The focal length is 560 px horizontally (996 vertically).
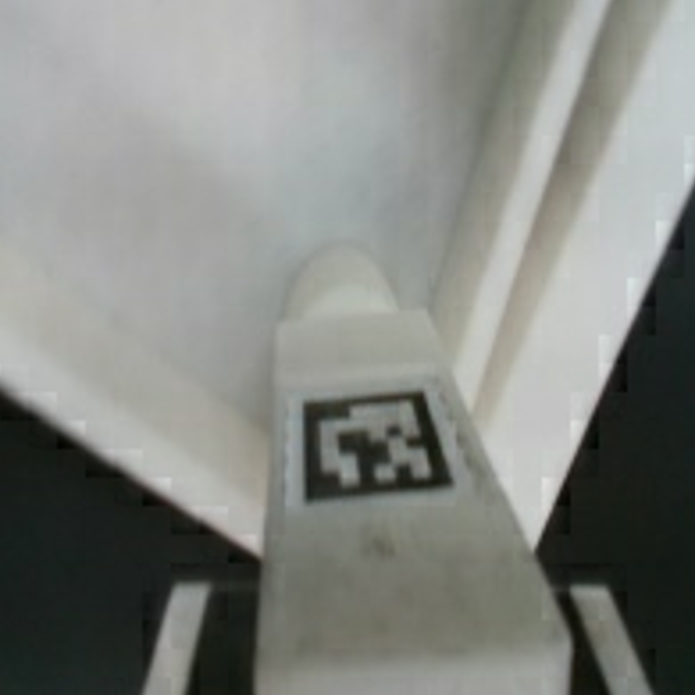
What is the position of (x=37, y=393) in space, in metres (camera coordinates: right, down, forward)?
(-0.067, 0.006, 0.122)

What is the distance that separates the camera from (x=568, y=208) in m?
0.126

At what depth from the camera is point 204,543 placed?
0.158m

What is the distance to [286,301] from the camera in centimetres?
14.8

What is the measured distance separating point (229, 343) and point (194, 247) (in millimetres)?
17

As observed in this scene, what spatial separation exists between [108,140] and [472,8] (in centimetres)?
9.2

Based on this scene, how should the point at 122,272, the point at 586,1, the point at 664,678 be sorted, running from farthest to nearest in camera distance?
the point at 664,678, the point at 122,272, the point at 586,1

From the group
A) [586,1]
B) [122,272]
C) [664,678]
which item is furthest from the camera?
[664,678]

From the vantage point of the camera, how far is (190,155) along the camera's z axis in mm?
140

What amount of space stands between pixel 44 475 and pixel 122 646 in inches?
1.36

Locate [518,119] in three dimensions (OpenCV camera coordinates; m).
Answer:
(0.041, -0.031, 0.136)

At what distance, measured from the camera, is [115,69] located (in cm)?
13.5

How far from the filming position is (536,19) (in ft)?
0.457

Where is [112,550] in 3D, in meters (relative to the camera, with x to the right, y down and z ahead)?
(-0.064, 0.031, 0.155)

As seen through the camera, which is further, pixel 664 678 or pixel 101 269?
pixel 664 678

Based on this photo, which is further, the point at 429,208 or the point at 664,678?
the point at 664,678

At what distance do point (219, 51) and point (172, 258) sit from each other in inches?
1.24

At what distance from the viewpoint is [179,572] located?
0.158 m

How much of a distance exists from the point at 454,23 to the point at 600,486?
0.290 feet

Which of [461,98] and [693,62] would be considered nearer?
[693,62]

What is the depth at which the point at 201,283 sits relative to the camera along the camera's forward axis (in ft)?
0.478

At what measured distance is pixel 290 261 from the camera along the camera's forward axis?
147mm

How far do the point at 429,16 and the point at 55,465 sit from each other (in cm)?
11.7
